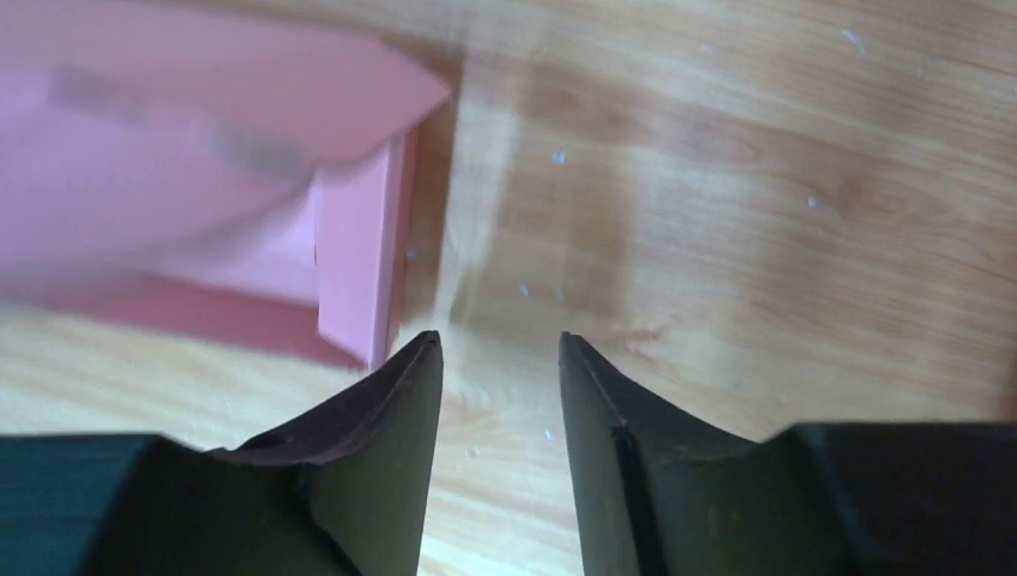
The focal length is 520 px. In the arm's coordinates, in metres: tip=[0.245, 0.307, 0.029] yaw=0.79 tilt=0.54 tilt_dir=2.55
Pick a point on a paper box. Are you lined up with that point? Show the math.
Paper box: pixel (157, 89)
Spot straight below the gripper: (489, 327)
Error right in the picture ≈ -0.089 m
Error up in the picture ≈ 0.072 m
Picture right, in the arm's axes = (cos(yaw), sin(yaw)) = (cos(0.79), sin(0.79)) = (0.704, 0.710)
Picture up, in the arm's axes = (-sin(yaw), cos(yaw)) = (-0.710, 0.704)
Move = error right · picture right + error up · picture up = -0.089 · (0.704, 0.710) + 0.072 · (-0.710, 0.704) = (-0.114, -0.013) m
Target = tip + move = (0.245, 0.307) + (-0.114, -0.013) = (0.131, 0.294) m
Distance to move = √((-0.114)² + (-0.013)²) = 0.115 m
Lined up (within 0.02 m)? 0.115 ≥ 0.02, so no
